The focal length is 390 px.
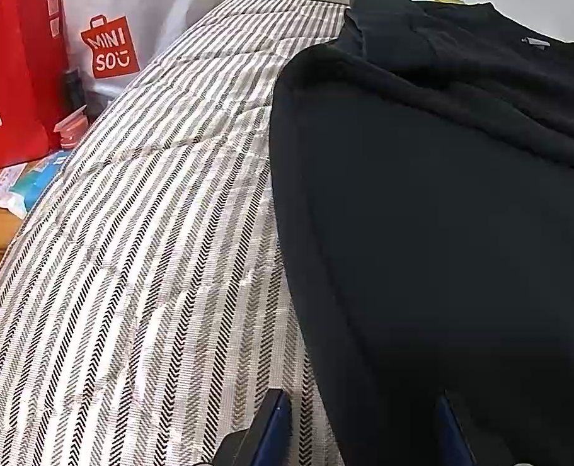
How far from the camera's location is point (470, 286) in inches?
5.66

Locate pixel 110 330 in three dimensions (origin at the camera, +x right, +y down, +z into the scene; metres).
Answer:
(-0.068, 0.034, 0.132)

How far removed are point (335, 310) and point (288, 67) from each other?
17.1 cm

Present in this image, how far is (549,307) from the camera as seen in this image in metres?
0.136

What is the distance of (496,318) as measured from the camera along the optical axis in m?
0.133

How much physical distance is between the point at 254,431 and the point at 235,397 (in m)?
0.029

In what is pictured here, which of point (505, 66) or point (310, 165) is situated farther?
point (505, 66)

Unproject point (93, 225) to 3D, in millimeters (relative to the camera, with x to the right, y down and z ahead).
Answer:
(-93, -7, 169)

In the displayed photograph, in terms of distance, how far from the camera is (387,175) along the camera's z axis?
191mm

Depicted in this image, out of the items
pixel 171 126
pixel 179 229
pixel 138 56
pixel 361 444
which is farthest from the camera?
pixel 138 56

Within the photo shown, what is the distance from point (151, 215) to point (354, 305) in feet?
0.335

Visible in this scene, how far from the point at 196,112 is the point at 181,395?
0.182 metres

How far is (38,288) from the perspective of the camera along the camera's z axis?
0.144 meters

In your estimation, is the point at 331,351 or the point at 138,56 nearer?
the point at 331,351

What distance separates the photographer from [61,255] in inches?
6.15

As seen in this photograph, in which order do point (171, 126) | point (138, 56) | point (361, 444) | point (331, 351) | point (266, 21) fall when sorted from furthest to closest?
1. point (138, 56)
2. point (266, 21)
3. point (171, 126)
4. point (331, 351)
5. point (361, 444)

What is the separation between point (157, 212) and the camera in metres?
0.175

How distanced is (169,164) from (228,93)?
0.289ft

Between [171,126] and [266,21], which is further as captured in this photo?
[266,21]

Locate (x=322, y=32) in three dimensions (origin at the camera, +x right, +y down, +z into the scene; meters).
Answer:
(0.028, -0.216, 0.374)

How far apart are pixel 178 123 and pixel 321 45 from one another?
0.108 meters

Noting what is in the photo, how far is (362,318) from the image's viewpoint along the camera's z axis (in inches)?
5.29

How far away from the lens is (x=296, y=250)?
152mm
